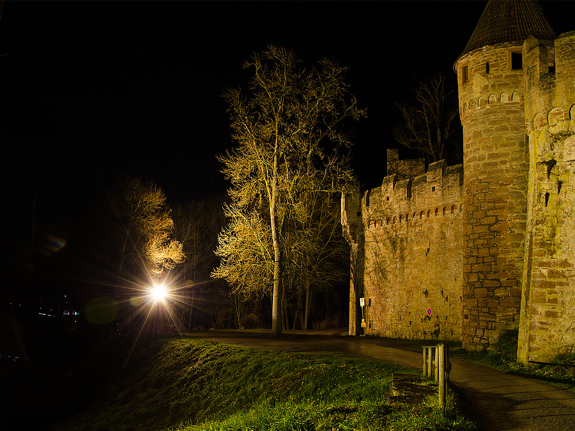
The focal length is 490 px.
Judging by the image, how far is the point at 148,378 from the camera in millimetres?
17740

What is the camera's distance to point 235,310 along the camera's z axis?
39.7 m

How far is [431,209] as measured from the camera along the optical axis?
65.9 ft

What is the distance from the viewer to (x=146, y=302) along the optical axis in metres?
32.3

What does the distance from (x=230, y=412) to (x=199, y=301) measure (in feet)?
94.9

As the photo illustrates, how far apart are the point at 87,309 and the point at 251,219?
1682 cm

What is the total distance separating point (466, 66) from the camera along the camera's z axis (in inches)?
644

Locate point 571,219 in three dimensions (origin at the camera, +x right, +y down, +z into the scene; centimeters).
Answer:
(682, 9, 1209)

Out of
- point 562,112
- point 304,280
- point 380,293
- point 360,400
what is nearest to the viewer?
point 360,400

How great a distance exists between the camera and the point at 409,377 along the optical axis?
9500mm

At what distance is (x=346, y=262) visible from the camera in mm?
31463

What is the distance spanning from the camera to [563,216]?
480 inches

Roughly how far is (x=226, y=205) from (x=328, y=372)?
1206 centimetres

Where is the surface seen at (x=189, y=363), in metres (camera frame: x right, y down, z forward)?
(-3.45, 5.21, 17.26)

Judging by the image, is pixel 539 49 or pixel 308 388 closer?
pixel 308 388

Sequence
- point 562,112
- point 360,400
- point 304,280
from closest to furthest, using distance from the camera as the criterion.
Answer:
point 360,400, point 562,112, point 304,280

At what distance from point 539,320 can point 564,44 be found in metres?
6.79

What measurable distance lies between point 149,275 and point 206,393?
19254mm

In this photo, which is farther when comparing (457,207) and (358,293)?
(358,293)

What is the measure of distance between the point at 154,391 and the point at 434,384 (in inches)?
417

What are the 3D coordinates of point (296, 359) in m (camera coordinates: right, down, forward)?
(0.24, 4.02, 13.79)

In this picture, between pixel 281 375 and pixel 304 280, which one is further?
pixel 304 280

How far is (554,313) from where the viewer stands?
11989 mm
